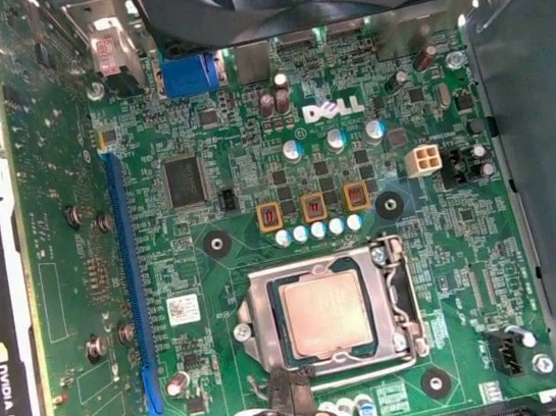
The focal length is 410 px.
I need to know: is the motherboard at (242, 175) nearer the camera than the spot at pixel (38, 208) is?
no
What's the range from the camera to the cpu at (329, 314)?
16.1 cm from the camera.
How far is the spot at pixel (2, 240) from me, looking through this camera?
I'd say 9.9 cm.
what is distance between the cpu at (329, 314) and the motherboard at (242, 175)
Around 6.8 cm, point to point.
